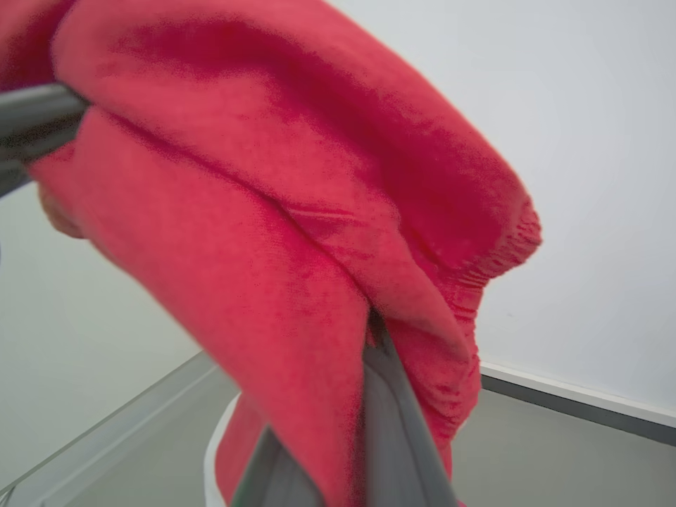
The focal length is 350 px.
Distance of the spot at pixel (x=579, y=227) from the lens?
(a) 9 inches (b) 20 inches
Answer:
(b)
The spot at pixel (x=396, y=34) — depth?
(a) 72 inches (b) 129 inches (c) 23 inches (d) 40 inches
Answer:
(c)
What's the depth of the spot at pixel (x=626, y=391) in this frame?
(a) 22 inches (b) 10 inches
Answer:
(a)
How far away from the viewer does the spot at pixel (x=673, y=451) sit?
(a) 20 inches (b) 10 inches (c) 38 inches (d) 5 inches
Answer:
(a)
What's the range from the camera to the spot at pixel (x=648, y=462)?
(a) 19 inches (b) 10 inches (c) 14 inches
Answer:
(a)
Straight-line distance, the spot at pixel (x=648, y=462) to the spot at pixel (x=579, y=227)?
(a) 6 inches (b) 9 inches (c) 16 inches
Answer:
(c)
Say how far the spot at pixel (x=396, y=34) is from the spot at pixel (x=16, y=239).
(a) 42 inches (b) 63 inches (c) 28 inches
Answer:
(c)
